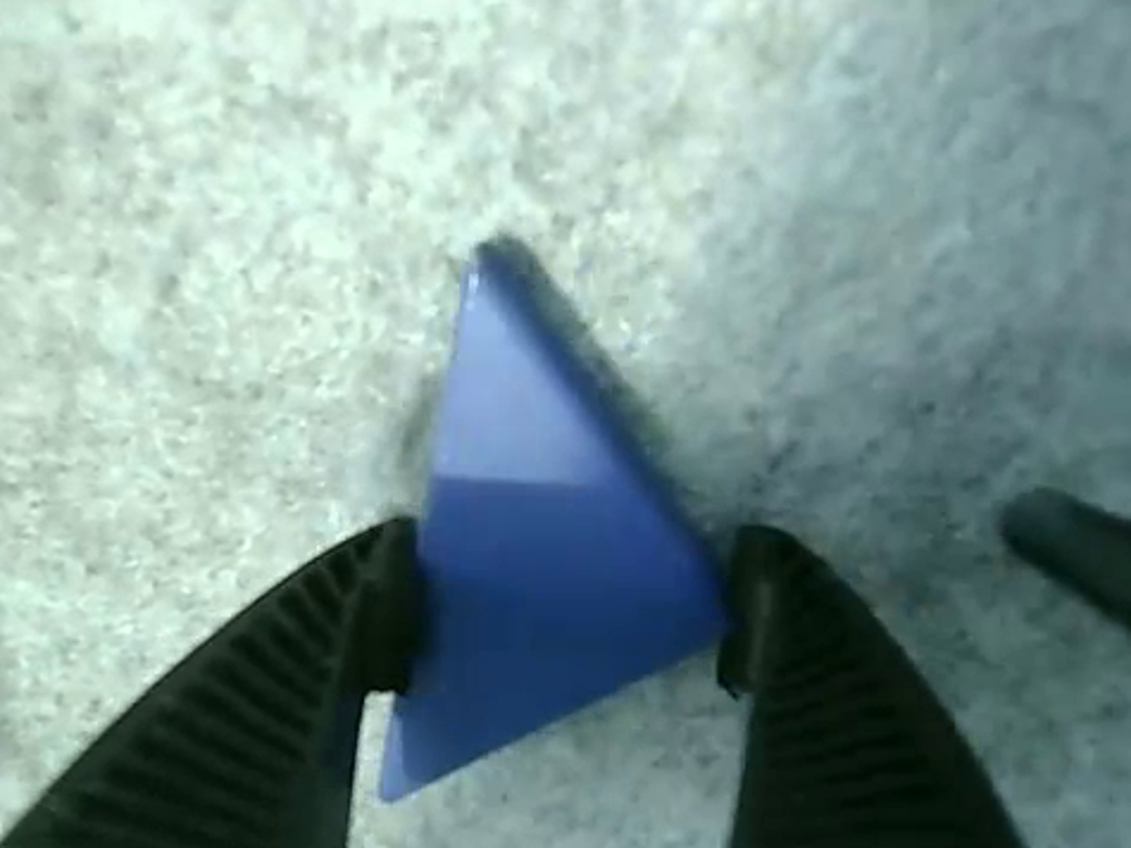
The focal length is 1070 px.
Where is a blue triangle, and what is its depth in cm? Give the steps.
Position in the image: (570, 577)
Edge pixels: (425, 520), (712, 564)
Size in the image = √((712 − 425)² + (564 − 520)²) = 290 px
Real size ≈ 3.0 cm
Distance = focal length × real size / size in the image = 1070 × 3.0 / 290 = 11.1 cm
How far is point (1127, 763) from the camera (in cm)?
12.8
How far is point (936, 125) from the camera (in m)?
0.10
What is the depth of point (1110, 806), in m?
0.13
